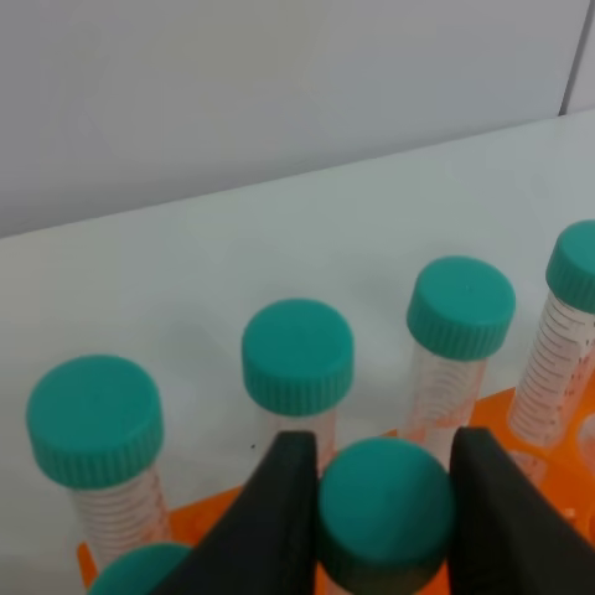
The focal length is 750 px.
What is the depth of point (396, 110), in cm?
42.2
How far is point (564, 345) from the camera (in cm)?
18.9
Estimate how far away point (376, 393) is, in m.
0.303
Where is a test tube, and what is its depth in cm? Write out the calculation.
Pixel: (384, 508)
Edge pixels: (319, 516), (453, 516)
Size in pixels = 453 - 319 = 134 px
Physical size ≈ 1.8 cm
Depth = focal length · physical size / size in pixels = 750 · 1.8 / 134 = 10.1 cm
